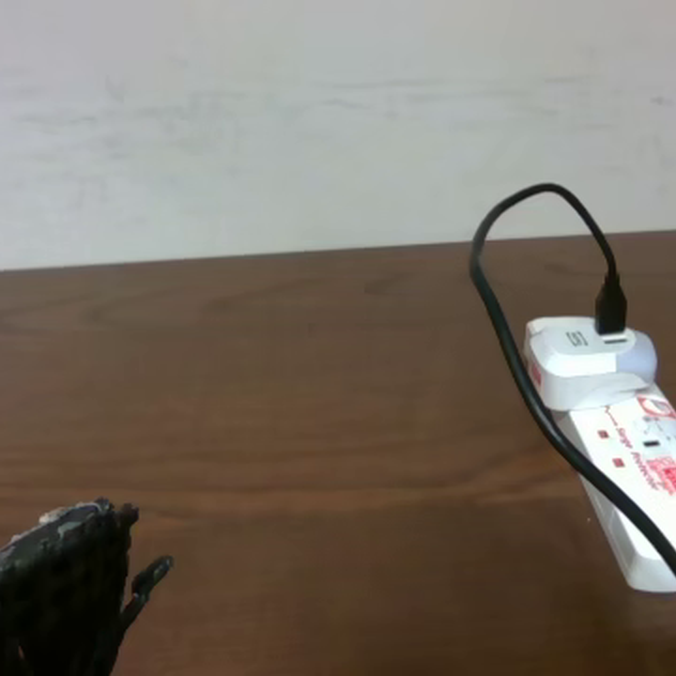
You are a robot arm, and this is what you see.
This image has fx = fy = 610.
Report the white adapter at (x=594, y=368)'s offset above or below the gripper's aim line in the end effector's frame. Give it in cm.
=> Down: 8.6 centimeters
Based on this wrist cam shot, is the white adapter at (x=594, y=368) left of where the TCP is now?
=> No
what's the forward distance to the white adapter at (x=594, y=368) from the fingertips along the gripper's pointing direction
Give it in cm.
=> Around 22.8 centimeters
